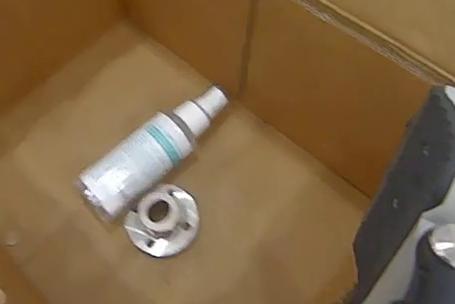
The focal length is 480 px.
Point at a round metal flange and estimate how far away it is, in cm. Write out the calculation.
Pixel: (160, 220)
Endpoints: (138, 249), (191, 196)
Apparent span = sqrt((191 - 138)^2 + (249 - 196)^2) = 75 px
Real span: about 5.5 cm
Distance = focal length * real span / apparent span = 480 * 5.5 / 75 = 35.2 cm
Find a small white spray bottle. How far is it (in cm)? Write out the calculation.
Pixel: (149, 156)
Endpoints: (89, 203), (224, 95)
Apparent span = sqrt((224 - 89)^2 + (203 - 95)^2) = 173 px
Real span: about 13.7 cm
Distance = focal length * real span / apparent span = 480 * 13.7 / 173 = 38.0 cm
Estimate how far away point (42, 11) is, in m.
0.37
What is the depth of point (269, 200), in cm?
37.3
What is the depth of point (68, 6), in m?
0.39
